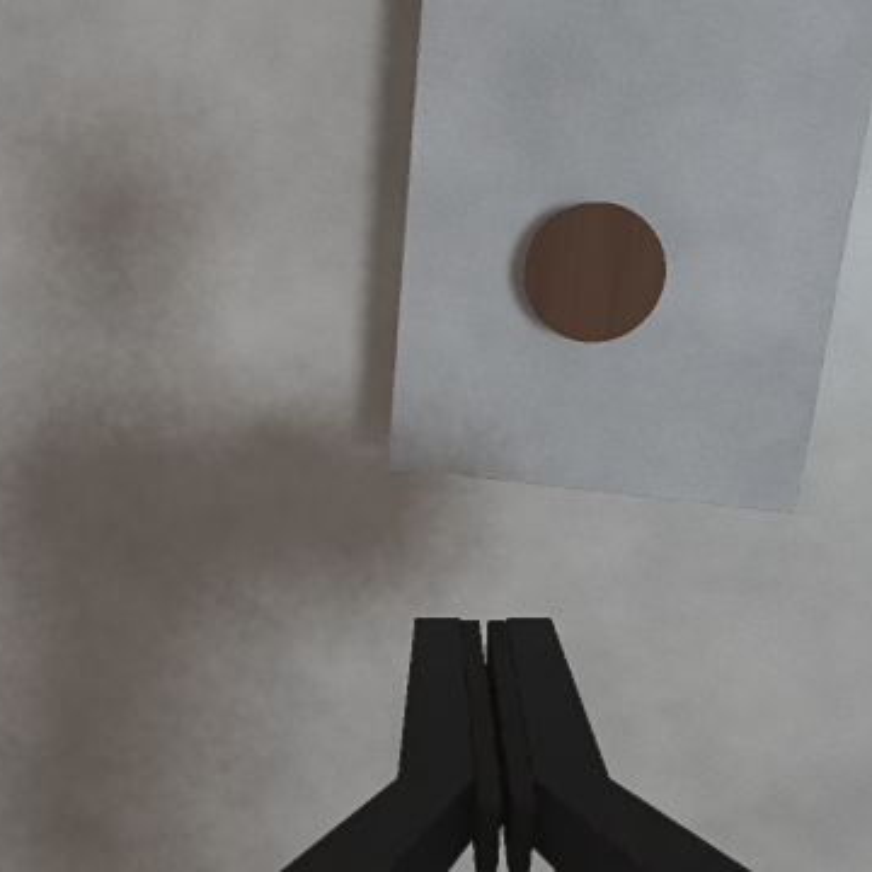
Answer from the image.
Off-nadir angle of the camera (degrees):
15 degrees
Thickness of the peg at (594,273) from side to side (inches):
1.2 in
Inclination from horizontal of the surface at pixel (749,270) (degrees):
0 degrees
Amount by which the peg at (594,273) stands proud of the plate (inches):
0.4 in
